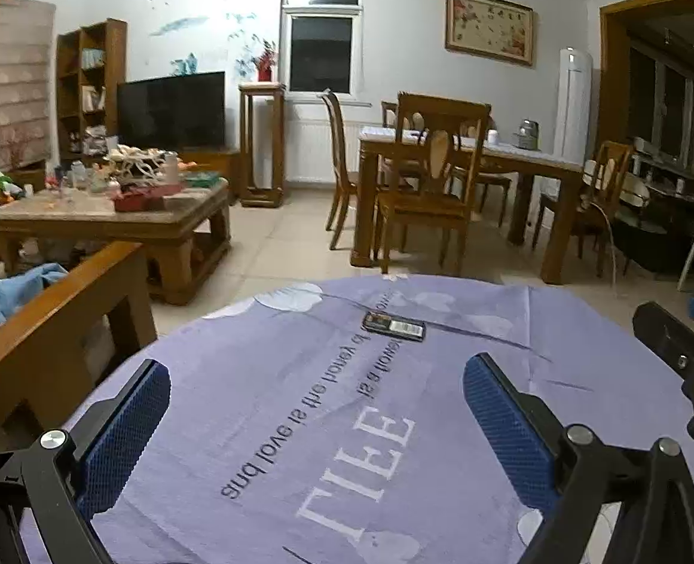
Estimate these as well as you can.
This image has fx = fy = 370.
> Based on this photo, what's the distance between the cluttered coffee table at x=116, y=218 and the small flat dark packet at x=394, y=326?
1556 millimetres
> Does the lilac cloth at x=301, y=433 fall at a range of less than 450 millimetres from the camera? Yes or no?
Yes
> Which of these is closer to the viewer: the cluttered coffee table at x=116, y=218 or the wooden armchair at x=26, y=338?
The wooden armchair
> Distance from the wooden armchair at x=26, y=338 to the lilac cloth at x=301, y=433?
663 millimetres
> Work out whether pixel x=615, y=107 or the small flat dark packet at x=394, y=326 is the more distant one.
Pixel x=615, y=107
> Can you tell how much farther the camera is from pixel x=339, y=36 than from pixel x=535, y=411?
2908 millimetres
